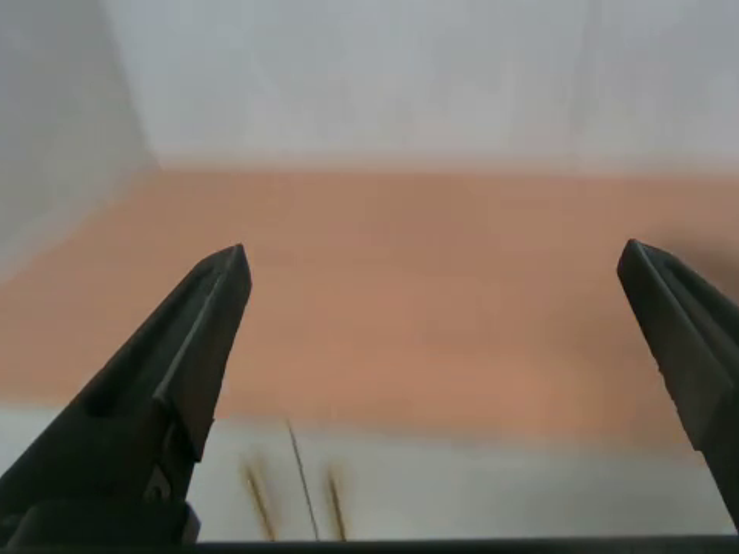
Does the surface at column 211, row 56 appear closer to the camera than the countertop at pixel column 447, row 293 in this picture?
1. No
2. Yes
1
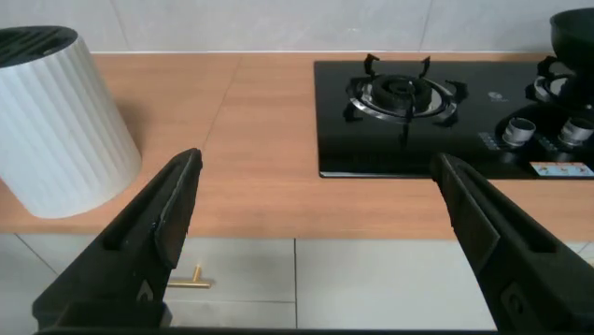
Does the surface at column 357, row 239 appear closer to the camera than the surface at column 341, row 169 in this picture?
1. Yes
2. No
1
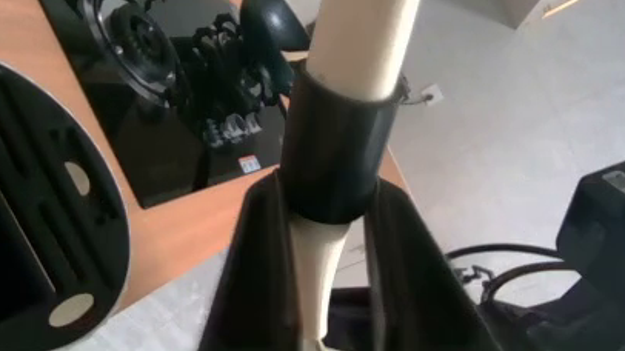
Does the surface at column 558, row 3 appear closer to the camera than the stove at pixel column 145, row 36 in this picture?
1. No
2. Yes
1
